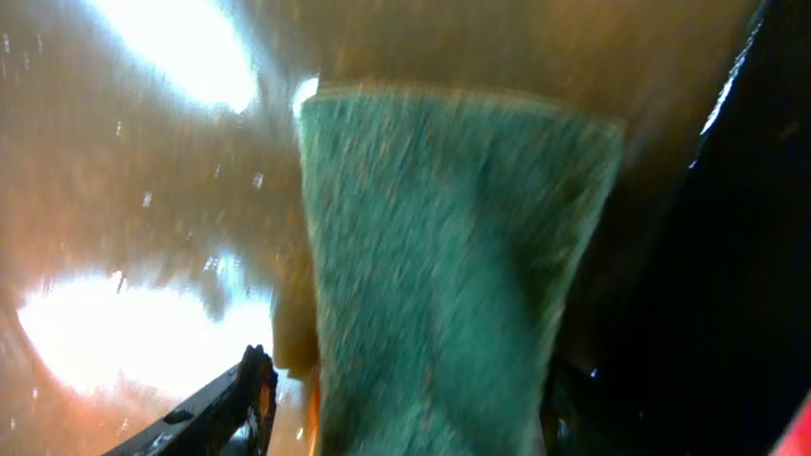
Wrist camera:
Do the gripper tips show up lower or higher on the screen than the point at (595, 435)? Higher.
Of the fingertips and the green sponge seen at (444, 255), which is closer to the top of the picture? The green sponge seen at (444, 255).
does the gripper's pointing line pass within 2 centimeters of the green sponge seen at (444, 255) Nope.
